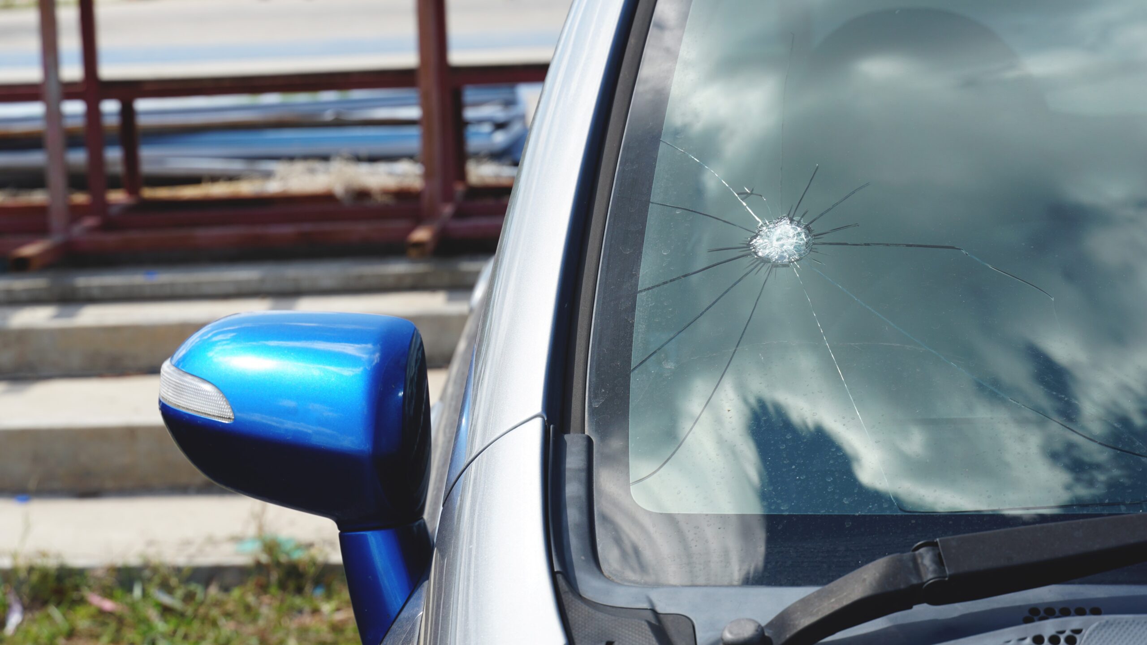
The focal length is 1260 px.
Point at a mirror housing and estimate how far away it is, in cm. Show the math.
Pixel: (318, 433)
Edges: (219, 320), (428, 561)
Size in pixels = √((428 - 219)² + (561 - 320)²) = 319 px
Actual size ≈ 26.2 cm
Depth = focal length × actual size / size in pixels = 1260 × 26.2 / 319 = 103.5 cm
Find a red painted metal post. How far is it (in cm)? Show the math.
Pixel: (130, 148)
Edges: (126, 99), (133, 197)
Size in pixels = √((133 - 126)² + (197 - 99)²) = 98 px
Actual size ≈ 25.4 cm
Depth = focal length × actual size / size in pixels = 1260 × 25.4 / 98 = 326.6 cm
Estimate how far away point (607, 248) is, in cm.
102.6
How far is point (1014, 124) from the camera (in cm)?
104.6
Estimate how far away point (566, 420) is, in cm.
98.4
